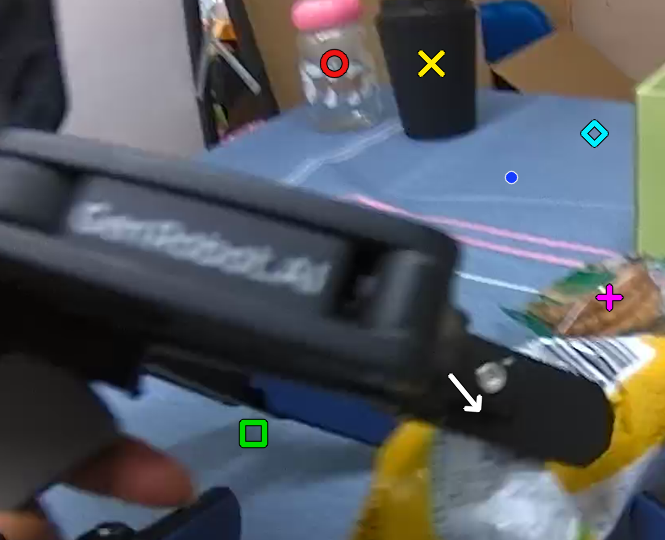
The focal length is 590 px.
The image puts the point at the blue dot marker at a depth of 39.7 cm.
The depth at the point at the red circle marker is 54.1 cm.
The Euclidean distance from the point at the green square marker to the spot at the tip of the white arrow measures 15.0 cm.
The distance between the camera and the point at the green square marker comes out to 23.3 cm.
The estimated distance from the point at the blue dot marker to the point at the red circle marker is 22.9 cm.
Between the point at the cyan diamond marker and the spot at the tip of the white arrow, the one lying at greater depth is the point at the cyan diamond marker.
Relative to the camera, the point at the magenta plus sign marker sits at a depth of 20.5 cm.
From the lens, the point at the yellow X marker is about 46.4 cm away.
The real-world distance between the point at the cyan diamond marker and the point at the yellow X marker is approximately 14.4 cm.
